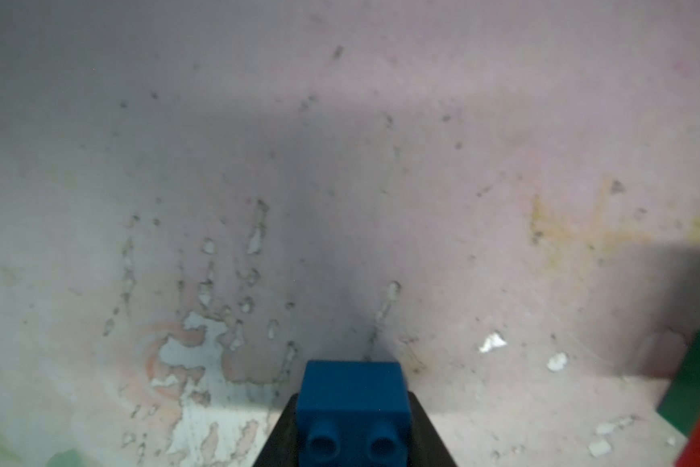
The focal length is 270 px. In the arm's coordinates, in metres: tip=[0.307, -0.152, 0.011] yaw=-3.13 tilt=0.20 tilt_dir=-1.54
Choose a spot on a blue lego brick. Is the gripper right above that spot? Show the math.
Blue lego brick: at (353, 401)
Going straight down, the gripper lands at: (352, 395)
Error right in the image ≈ 0.000 m
Error up in the image ≈ 0.013 m (as if seen from straight overhead; perspective puts the point's pixel below the landing spot)
Image right, in the arm's axes = (cos(yaw), sin(yaw)) = (cos(-3.13), sin(-3.13)) = (-1.000, -0.012)
Image up, in the arm's axes = (-sin(yaw), cos(yaw)) = (0.012, -1.000)
Move = error right * image right + error up * image up = 0.000 * (-1.000, -0.012) + 0.013 * (0.012, -1.000) = (0.000, -0.013) m
Goal = tip + move = (0.307, -0.152) + (0.000, -0.013) = (0.307, -0.165) m
Distance to move = sqrt(0.000^2 + (-0.013)^2) = 0.013 m
Lined up (within 0.02 m)? 0.013 < 0.02, so yes
